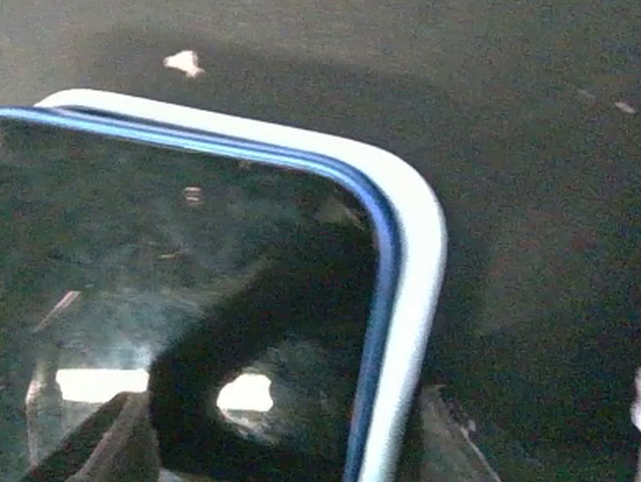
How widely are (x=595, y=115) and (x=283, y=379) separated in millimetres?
54

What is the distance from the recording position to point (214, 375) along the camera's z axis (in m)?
0.092

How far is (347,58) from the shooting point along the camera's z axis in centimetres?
9.6

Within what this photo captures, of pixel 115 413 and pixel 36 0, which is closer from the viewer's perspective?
pixel 115 413

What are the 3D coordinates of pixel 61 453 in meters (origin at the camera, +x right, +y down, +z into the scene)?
(-0.028, 0.023, 0.068)

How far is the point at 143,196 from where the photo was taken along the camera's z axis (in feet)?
0.292

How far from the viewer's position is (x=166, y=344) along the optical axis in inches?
3.67

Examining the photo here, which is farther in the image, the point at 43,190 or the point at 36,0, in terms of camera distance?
the point at 36,0

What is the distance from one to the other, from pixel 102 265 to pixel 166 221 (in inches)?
0.52

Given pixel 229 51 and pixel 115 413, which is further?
pixel 229 51

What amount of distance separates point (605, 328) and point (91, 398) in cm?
7.5

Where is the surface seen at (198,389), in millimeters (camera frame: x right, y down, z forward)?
(-18, 21, 93)

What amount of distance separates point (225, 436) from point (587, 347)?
5.2 centimetres

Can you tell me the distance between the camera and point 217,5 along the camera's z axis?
0.102 metres

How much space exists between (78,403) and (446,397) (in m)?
0.056

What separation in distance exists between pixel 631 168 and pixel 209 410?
2.60 inches

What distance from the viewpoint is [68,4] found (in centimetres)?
11.3

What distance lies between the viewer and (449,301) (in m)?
0.097

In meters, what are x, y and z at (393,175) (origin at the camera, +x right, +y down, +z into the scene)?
(0.010, -0.009, 0.092)

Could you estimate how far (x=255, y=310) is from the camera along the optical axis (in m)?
0.088

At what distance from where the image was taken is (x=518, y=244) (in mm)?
92
